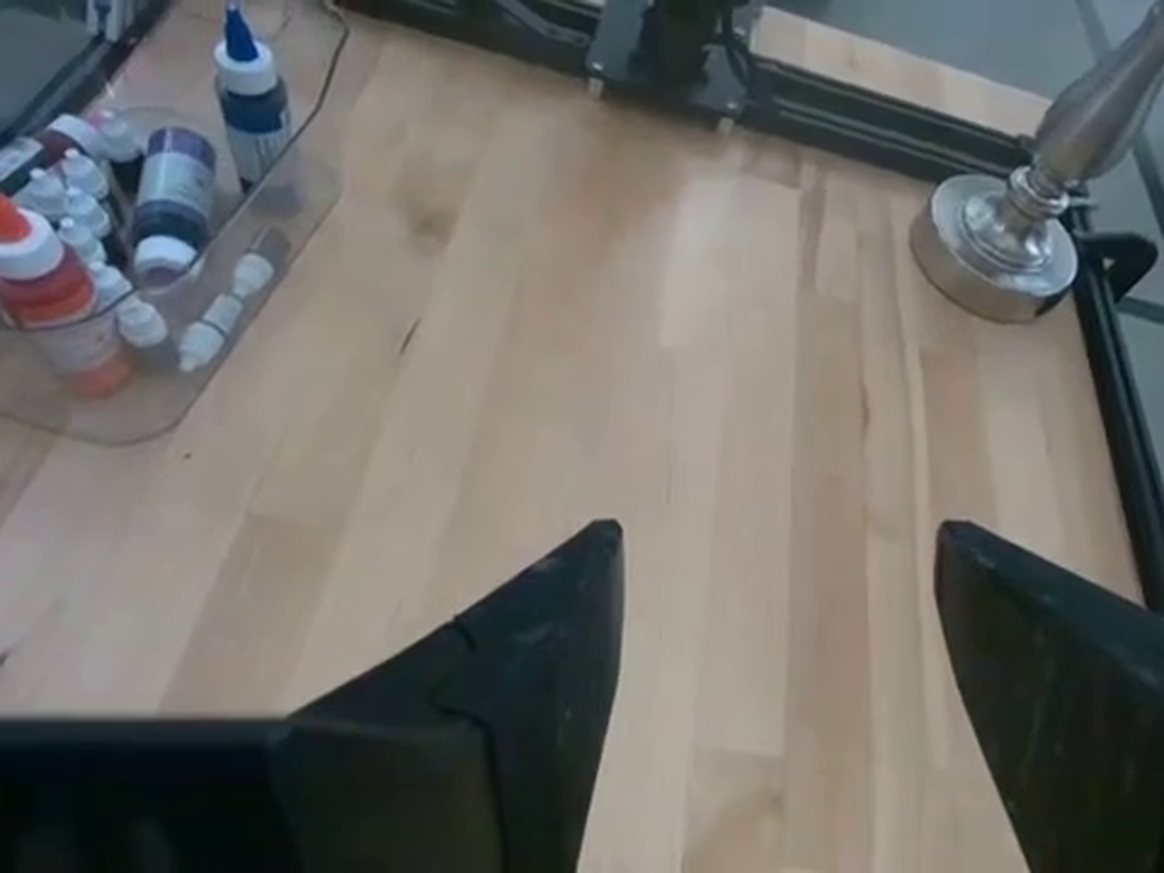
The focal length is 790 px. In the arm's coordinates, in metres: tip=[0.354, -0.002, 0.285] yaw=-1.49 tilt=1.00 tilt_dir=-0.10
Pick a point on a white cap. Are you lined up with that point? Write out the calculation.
White cap: at (163, 246)
Where the gripper would land if lowered vertically: (530, 854)
Gap right in the picture ≈ -0.231 m
Gap up in the picture ≈ 0.269 m
Picture right, in the arm's axes = (cos(yaw), sin(yaw)) = (cos(-1.49), sin(-1.49)) = (0.081, -0.997)
Picture up, in the arm's axes = (-sin(yaw), cos(yaw)) = (0.997, 0.081)
Move = gap right × picture right + gap up × picture up = -0.231 × (0.081, -0.997) + 0.269 × (0.997, 0.081) = (0.249, 0.252) m
New position = tip + move = (0.354, -0.002) + (0.249, 0.252) = (0.603, 0.250) m
Distance to move = √(0.249² + 0.252²) = 0.354 m
Lined up (within 0.02 m)? 0.354 ≥ 0.02, so no
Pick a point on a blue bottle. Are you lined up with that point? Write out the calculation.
Blue bottle: at (253, 98)
Where the gripper would land if lowered vertically: (530, 854)
Gap right in the picture ≈ -0.199 m
Gap up in the picture ≈ 0.335 m
Picture right, in the arm's axes = (cos(yaw), sin(yaw)) = (cos(-1.49), sin(-1.49)) = (0.081, -0.997)
Picture up, in the arm's axes = (-sin(yaw), cos(yaw)) = (0.997, 0.081)
Move = gap right × picture right + gap up × picture up = -0.199 × (0.081, -0.997) + 0.335 × (0.997, 0.081) = (0.318, 0.226) m
New position = tip + move = (0.354, -0.002) + (0.318, 0.226) = (0.672, 0.224) m
Distance to move = √(0.318² + 0.226²) = 0.390 m
Lined up (within 0.02 m)? 0.390 ≥ 0.02, so no
